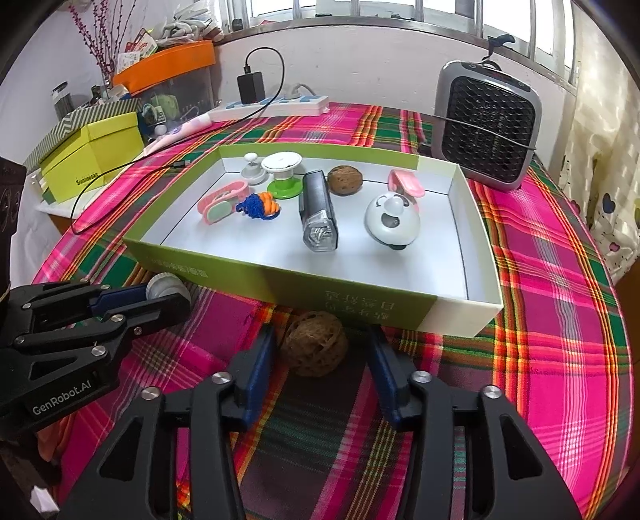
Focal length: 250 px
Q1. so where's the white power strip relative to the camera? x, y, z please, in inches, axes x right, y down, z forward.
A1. (-3.0, -11.7, 14.6)

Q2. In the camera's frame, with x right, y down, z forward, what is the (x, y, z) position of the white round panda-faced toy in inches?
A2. (1.9, -1.3, 6.1)

